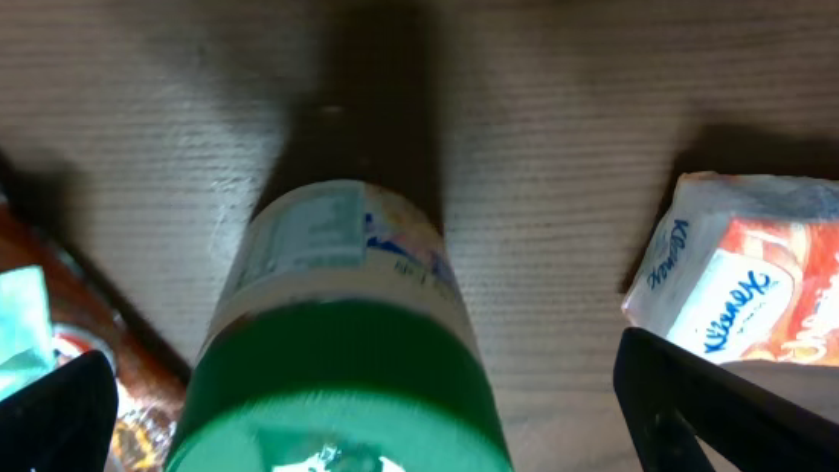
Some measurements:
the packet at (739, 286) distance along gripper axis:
4.1 cm
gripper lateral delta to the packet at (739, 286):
10.5 cm right
